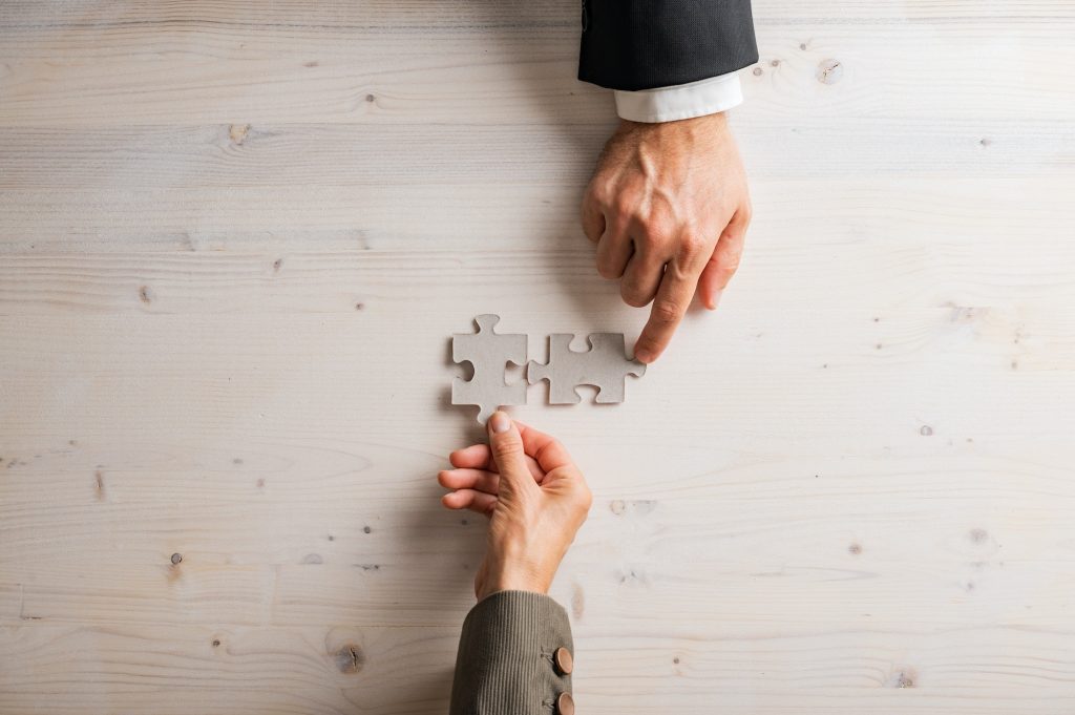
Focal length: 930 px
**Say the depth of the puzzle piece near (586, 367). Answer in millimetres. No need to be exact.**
Approx. 700 millimetres.

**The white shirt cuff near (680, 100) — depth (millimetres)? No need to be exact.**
Approx. 654 millimetres.

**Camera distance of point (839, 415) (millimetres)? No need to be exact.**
Approx. 708 millimetres.

